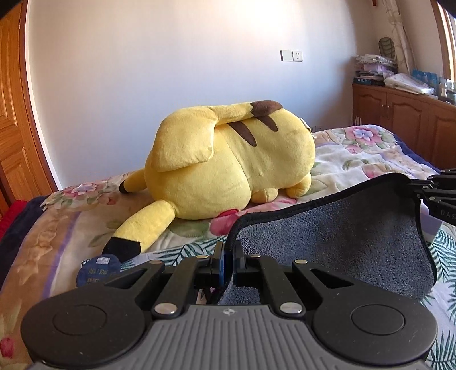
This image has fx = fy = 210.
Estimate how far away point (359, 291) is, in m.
0.062
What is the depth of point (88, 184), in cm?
62.7
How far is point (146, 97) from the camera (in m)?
1.172
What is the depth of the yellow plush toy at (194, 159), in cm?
40.9
